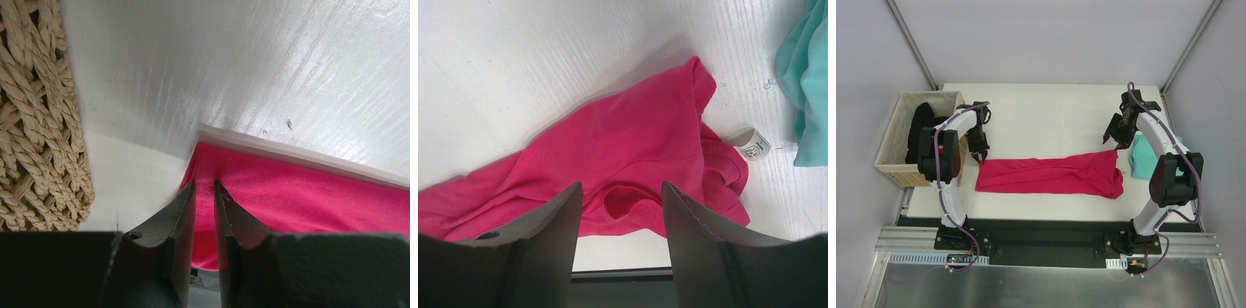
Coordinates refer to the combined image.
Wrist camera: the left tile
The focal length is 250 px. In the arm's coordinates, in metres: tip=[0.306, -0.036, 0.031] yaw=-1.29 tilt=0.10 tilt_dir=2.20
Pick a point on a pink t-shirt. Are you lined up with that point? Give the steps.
Pink t-shirt: at (307, 200)
Where the gripper would land: (205, 170)
Offset right in the image ~ 0.066 m
Offset up in the image ~ -0.017 m
Image right, in the arm's axes = (cos(yaw), sin(yaw)) = (cos(-1.29), sin(-1.29)) = (0.277, -0.961)
Image up, in the arm's axes = (-sin(yaw), cos(yaw)) = (0.961, 0.277)
Move = offset right * image right + offset up * image up = 0.066 * (0.277, -0.961) + (-0.017) * (0.961, 0.277) = (0.002, -0.068) m
Target = tip + move = (0.306, -0.036) + (0.002, -0.068) = (0.308, -0.104) m
Length of the move = sqrt(0.002**2 + (-0.068)**2) = 0.068 m
Lined up (within 0.02 m)? 0.068 >= 0.02, so no
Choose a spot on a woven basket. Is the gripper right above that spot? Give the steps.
Woven basket: at (38, 128)
Where the gripper would land: (205, 170)
Offset right in the image ~ -0.066 m
Offset up in the image ~ 0.056 m
Image right, in the arm's axes = (cos(yaw), sin(yaw)) = (cos(-1.29), sin(-1.29)) = (0.277, -0.961)
Image up, in the arm's axes = (-sin(yaw), cos(yaw)) = (0.961, 0.277)
Move = offset right * image right + offset up * image up = -0.066 * (0.277, -0.961) + 0.056 * (0.961, 0.277) = (0.036, 0.079) m
Target = tip + move = (0.306, -0.036) + (0.036, 0.079) = (0.342, 0.043) m
Length of the move = sqrt(0.036**2 + 0.079**2) = 0.087 m
Lined up (within 0.02 m)? 0.087 >= 0.02, so no
